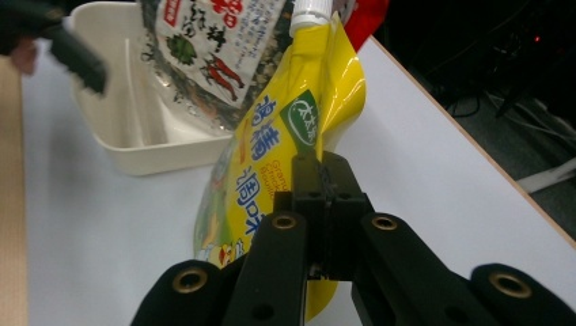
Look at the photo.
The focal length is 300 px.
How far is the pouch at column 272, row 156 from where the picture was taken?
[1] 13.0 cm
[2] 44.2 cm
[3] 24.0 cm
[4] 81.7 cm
1
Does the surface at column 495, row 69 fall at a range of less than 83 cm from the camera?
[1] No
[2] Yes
1
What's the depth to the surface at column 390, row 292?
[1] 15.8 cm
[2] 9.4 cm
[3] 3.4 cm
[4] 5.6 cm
4
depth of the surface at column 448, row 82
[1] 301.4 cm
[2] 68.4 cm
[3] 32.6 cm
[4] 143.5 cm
4
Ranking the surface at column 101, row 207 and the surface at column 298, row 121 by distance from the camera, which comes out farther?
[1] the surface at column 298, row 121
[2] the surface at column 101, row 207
2
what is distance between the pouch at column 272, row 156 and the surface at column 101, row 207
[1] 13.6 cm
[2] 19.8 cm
2
